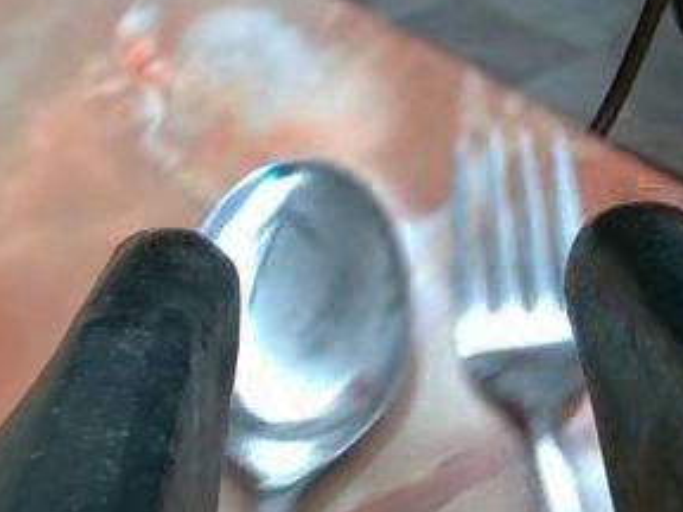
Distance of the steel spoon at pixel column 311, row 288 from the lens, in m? About 0.162 metres.
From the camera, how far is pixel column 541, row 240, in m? About 0.181 metres.
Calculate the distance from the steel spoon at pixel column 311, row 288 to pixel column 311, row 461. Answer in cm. About 3.0 centimetres.
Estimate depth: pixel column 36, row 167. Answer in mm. About 218 millimetres.
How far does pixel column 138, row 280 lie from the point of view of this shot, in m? About 0.089 metres.
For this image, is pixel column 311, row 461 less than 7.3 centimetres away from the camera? No.
